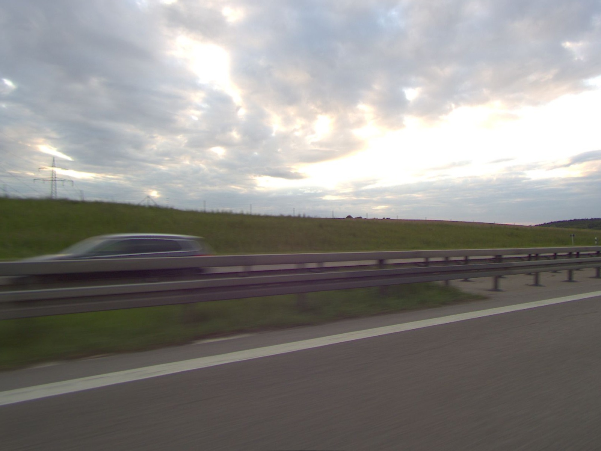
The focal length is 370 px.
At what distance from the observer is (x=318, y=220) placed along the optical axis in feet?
130

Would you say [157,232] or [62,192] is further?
[62,192]

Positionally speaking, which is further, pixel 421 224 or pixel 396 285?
pixel 421 224

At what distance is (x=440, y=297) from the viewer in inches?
312

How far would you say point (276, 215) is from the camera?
38.8m

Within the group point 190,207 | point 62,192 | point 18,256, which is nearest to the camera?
point 18,256

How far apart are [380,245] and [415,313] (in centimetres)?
2561

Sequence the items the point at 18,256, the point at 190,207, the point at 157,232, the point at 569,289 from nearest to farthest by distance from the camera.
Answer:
the point at 569,289, the point at 18,256, the point at 157,232, the point at 190,207

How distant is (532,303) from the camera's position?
7787 millimetres

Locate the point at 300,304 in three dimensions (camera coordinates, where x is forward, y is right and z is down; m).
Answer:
(6.72, 0.00, 1.39)

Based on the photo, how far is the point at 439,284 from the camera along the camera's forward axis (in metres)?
9.02

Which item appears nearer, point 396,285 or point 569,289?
point 396,285

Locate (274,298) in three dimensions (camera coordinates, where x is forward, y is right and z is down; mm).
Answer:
(7220, -513, 1378)

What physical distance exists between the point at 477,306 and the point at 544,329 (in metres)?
1.73

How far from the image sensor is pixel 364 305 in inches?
276

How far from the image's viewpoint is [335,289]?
262 inches

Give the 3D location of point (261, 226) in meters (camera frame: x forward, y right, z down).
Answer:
(30.72, -3.20, 0.05)

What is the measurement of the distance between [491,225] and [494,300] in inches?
2168

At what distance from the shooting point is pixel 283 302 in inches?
265

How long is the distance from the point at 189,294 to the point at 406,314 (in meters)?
3.87

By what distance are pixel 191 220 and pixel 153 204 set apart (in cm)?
615

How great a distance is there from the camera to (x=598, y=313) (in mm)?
6899

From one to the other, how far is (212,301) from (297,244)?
6512 millimetres
